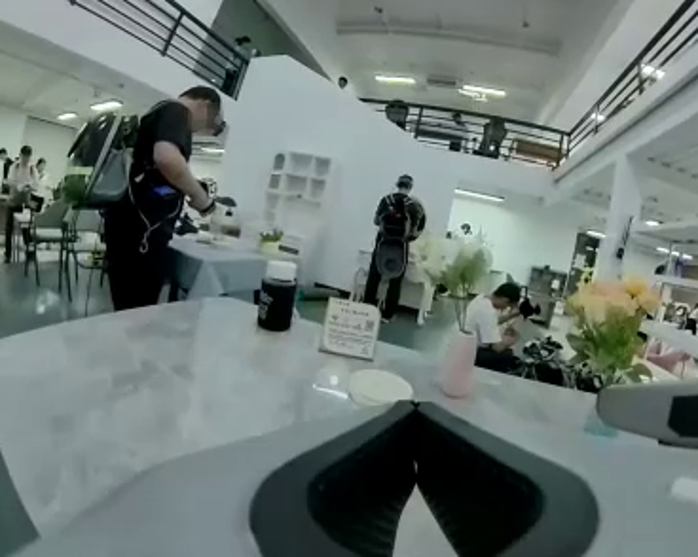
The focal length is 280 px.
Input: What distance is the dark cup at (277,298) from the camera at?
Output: about 672 mm
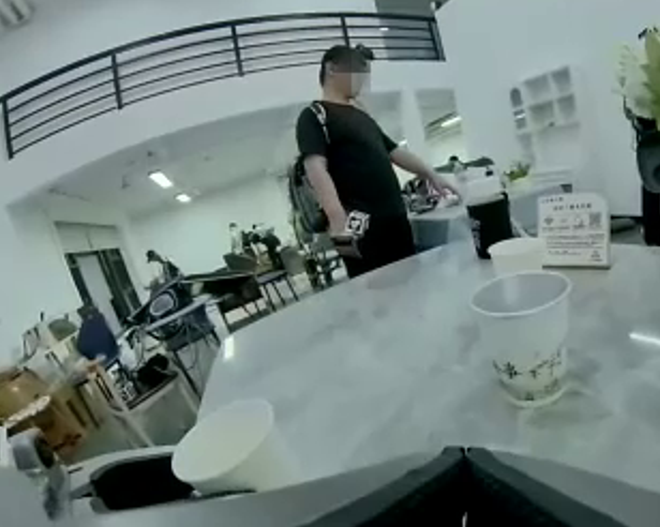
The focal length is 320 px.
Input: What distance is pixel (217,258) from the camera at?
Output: about 5381 mm
